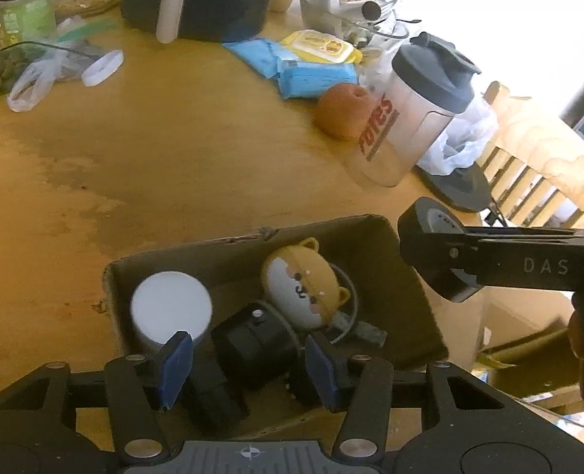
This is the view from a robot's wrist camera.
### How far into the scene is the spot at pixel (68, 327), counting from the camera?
The depth is 249 mm.

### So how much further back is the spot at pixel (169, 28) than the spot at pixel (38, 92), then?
It's 76 mm farther away.

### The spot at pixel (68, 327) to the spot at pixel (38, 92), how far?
~323 mm

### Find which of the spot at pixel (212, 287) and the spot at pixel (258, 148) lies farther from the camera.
The farther one is the spot at pixel (258, 148).

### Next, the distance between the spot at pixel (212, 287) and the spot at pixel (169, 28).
Roughly 383 mm in a straight line.

